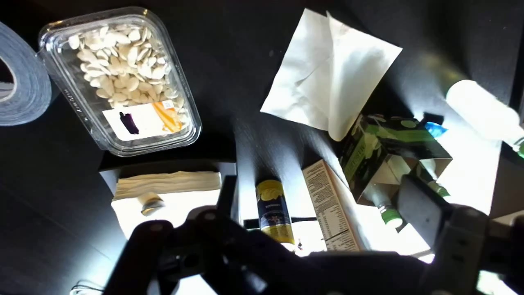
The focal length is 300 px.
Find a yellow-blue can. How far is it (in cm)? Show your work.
Location: (273, 207)
Endpoints: (259, 215), (287, 210)
Span in pixels = √((287 − 259)² + (215 − 210)²) = 28 px
Physical span ≈ 5.1 cm
Depth = focal length × physical span ÷ span in pixels = 300 × 5.1 ÷ 28 = 54.6 cm
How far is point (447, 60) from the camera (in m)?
0.46
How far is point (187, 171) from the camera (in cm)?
49.7
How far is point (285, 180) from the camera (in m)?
0.59
